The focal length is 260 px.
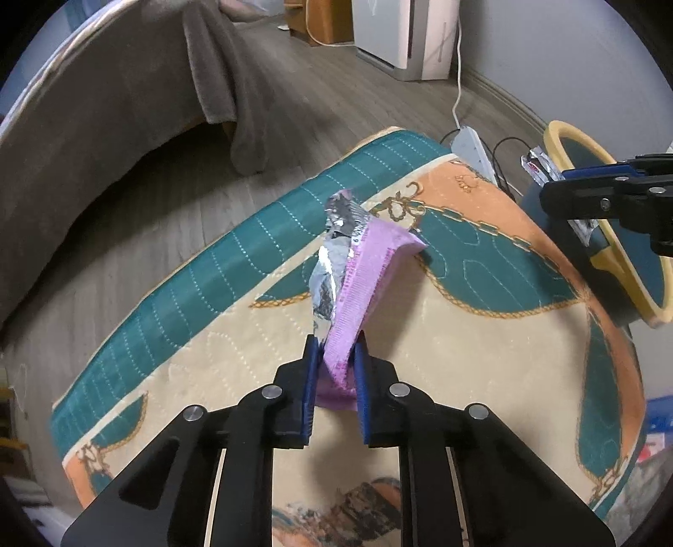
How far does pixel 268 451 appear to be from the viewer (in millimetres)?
57

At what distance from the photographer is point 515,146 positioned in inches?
21.08

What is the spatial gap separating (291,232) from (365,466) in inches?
5.70

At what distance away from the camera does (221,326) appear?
0.465 feet

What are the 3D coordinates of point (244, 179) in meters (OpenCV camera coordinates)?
(-0.204, -0.216, 0.516)

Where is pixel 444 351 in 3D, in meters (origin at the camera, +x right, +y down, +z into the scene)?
(0.060, 0.041, 0.132)

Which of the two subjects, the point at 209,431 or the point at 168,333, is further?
the point at 168,333

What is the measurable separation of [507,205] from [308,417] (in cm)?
19.7

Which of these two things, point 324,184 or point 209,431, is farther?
point 324,184

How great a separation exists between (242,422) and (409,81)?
1.001m

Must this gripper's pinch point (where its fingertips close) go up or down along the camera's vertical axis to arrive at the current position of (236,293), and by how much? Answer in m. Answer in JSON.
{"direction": "up", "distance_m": 0.025}

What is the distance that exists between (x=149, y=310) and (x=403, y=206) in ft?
0.614

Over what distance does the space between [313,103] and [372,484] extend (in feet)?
2.703

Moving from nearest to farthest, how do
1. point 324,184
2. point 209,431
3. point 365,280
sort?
point 209,431
point 365,280
point 324,184

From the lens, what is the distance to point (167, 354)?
5.29 inches

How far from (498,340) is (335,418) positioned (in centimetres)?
10.5

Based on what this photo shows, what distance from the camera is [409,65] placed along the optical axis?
2.068 feet

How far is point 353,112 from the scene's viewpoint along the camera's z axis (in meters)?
0.600

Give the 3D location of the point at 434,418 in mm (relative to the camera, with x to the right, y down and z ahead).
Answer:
(28, 41, 63)

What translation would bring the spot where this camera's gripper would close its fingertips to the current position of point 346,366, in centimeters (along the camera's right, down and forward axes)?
(0.5, 0.3, -2.4)

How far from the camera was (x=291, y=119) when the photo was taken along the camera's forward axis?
60.3 centimetres

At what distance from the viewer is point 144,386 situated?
127 millimetres

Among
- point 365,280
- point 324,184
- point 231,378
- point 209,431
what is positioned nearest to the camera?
point 209,431

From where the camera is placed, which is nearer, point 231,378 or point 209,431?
point 209,431

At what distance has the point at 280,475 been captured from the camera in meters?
0.113

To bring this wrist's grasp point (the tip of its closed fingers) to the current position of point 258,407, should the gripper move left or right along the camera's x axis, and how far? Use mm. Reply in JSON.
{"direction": "left", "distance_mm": 23}

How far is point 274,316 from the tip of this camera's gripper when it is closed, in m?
0.040
